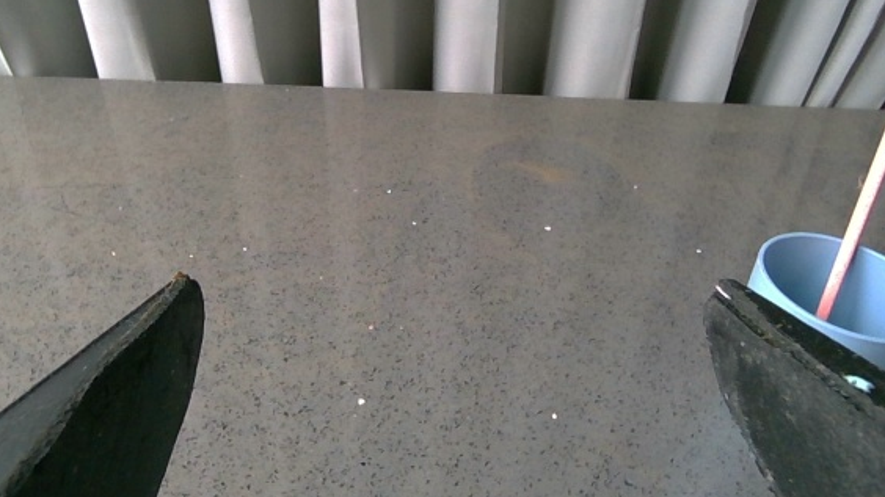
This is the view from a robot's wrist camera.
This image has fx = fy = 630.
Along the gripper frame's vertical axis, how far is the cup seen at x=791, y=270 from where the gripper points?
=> 15.6 centimetres down
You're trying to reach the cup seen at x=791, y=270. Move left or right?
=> right
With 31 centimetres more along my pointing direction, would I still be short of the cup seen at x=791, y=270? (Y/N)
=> N
